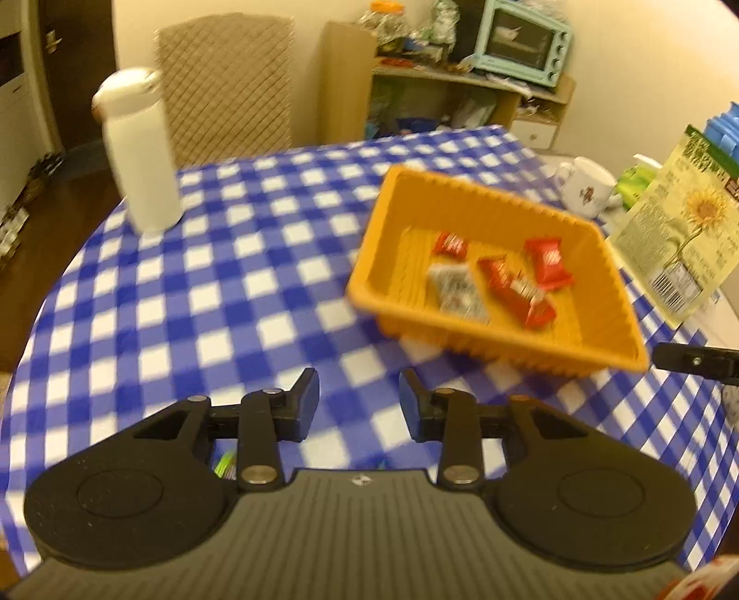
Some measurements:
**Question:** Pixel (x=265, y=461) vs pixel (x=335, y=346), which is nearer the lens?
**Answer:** pixel (x=265, y=461)

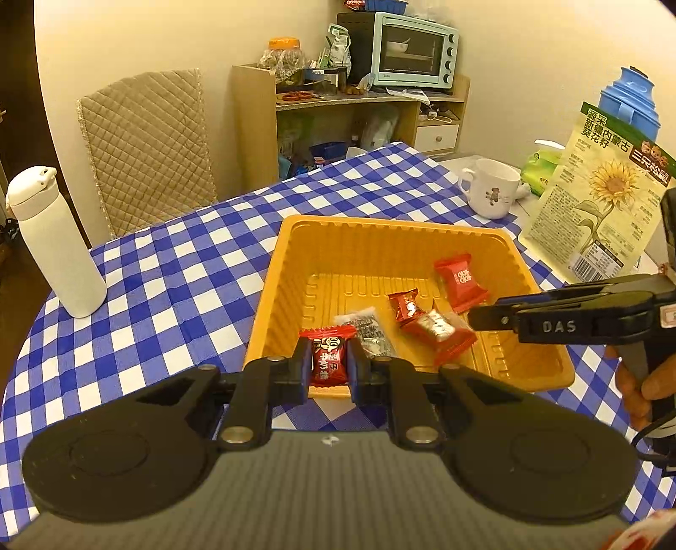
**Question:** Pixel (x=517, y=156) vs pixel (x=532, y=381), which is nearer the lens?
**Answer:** pixel (x=532, y=381)

